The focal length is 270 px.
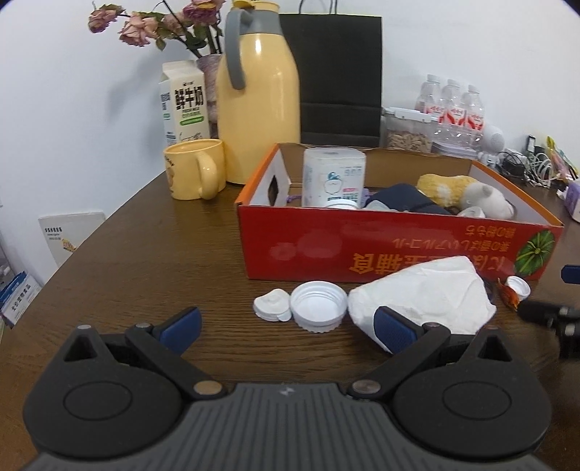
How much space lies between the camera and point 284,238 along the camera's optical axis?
204mm

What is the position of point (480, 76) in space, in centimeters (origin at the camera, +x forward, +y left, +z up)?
(49.2, -52.5, 45.1)

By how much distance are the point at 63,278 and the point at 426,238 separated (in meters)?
0.369

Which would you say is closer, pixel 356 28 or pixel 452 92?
pixel 356 28

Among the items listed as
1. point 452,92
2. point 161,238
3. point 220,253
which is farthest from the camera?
point 452,92

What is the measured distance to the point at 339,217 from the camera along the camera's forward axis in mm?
188

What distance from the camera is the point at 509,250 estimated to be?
0.621 ft

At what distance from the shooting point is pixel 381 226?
18.9cm

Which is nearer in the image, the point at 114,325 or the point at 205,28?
the point at 114,325

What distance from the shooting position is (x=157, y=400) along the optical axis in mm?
49

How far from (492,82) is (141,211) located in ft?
2.951

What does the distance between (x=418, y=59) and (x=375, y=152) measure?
0.394 metres

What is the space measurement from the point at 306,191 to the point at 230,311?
0.496 ft

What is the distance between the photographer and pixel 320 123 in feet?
1.672

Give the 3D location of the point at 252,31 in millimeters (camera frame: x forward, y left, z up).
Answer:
(317, 53, 320)

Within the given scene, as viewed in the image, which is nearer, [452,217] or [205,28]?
[452,217]

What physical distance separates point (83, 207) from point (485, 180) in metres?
1.105

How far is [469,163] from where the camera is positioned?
361 mm

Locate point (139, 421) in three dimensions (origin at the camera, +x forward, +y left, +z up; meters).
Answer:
(0.042, 0.031, -0.038)

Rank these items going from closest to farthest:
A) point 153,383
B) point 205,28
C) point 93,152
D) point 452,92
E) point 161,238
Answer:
point 153,383, point 161,238, point 205,28, point 452,92, point 93,152

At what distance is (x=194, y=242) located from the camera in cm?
28.9

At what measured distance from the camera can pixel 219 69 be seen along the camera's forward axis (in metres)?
0.356

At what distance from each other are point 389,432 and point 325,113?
0.548 meters
